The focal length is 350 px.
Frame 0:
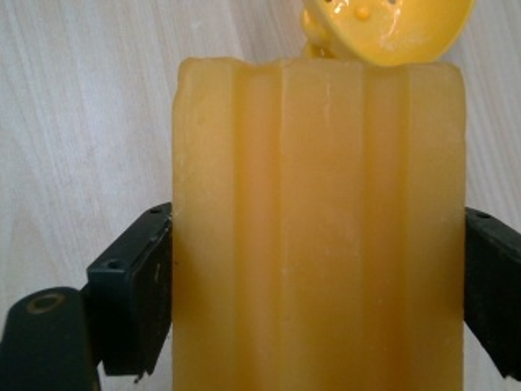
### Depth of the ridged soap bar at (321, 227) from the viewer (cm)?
Somewhere near 7.6 cm.

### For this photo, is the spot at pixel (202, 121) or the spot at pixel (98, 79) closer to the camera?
The nearer one is the spot at pixel (202, 121).

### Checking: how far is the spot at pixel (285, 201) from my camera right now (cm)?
Approximately 7.5 cm.

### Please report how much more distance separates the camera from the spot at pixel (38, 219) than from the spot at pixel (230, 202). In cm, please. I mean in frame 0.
8.8 cm, approximately.

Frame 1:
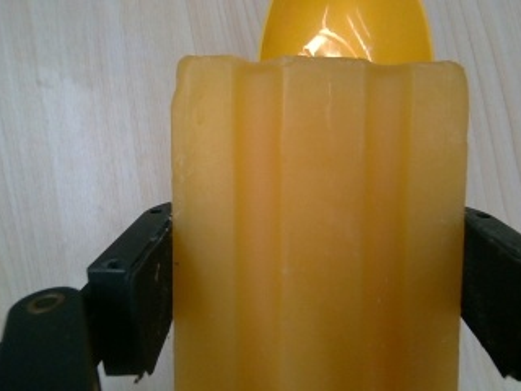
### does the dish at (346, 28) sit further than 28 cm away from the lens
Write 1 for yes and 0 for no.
0

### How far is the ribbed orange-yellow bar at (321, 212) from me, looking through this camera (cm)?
The ribbed orange-yellow bar at (321, 212) sits about 7.5 cm away.

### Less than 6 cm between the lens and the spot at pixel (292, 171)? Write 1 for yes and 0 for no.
0

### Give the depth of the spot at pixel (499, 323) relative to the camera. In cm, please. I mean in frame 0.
About 7.0 cm from the camera.

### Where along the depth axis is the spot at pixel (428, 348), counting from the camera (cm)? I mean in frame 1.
About 7.9 cm from the camera.

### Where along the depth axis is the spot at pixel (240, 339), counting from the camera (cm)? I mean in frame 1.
I'd say 8.0 cm.

